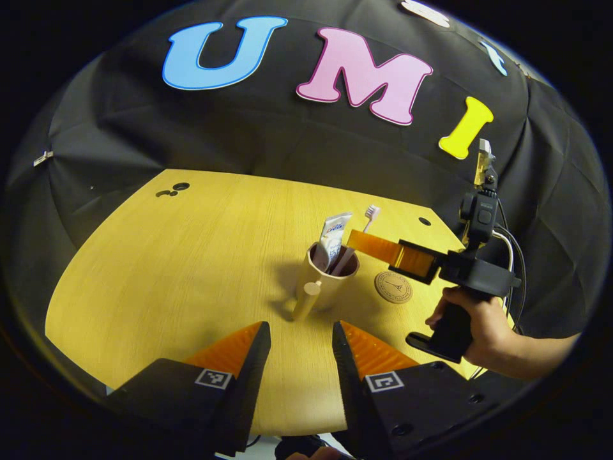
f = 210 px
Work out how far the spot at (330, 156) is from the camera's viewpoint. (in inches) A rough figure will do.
Around 23 in.
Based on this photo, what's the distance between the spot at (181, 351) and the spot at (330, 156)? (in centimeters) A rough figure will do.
Around 64 cm.
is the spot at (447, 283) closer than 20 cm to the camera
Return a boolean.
False
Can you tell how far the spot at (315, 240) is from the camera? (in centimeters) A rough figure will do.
Around 46 cm.
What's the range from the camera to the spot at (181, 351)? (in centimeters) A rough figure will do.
Around 20 cm.
